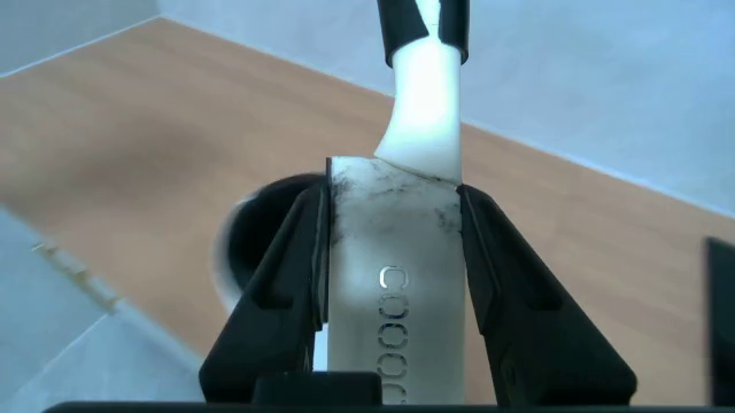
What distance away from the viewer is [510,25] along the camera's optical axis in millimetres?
602

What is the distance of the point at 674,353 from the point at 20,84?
50.34 inches

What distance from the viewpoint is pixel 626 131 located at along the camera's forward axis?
62.0 cm

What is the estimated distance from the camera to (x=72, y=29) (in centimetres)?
86.3

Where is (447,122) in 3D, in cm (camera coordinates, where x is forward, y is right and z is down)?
(13.2, 2.9, -2.9)

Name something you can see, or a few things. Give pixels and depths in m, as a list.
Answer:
- knife (395,264): 0.120 m

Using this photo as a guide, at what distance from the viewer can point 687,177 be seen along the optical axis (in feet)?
2.032

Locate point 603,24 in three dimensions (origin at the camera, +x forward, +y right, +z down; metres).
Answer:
(0.540, 0.349, -0.264)

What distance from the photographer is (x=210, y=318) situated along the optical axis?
0.462m

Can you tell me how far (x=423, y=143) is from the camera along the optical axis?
0.129m

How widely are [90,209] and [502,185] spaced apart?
2.196 ft

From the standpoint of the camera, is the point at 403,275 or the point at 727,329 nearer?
the point at 403,275

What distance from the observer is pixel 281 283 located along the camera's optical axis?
3.52 inches

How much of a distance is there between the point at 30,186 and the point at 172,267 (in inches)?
12.97

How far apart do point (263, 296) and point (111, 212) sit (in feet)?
2.009

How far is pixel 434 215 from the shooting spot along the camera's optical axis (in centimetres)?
12.5

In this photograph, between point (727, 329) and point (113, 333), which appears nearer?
point (727, 329)

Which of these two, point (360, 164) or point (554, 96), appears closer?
point (360, 164)
